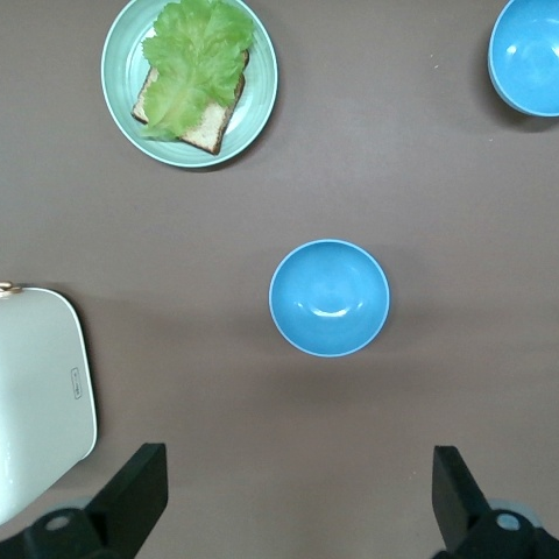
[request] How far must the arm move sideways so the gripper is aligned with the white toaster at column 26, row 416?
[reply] left 11.9 inches
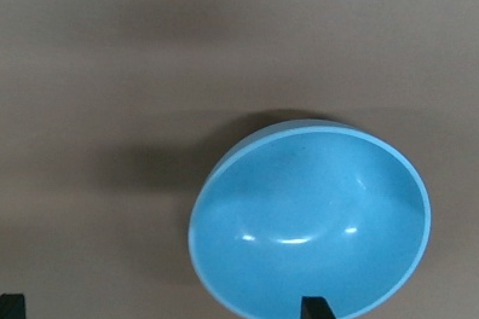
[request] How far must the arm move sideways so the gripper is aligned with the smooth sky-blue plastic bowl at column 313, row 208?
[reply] right 3.4 inches
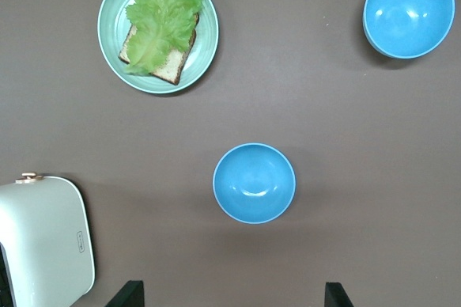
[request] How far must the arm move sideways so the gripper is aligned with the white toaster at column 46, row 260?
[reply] left 12.0 inches
